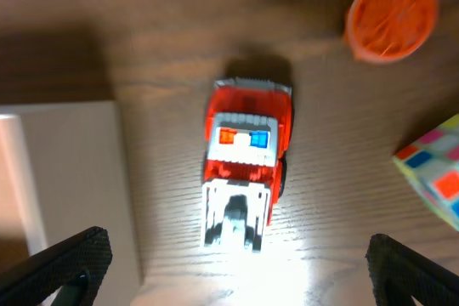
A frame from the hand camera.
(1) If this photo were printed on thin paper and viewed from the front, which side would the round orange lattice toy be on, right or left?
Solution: right
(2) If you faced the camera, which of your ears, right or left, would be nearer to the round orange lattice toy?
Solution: left
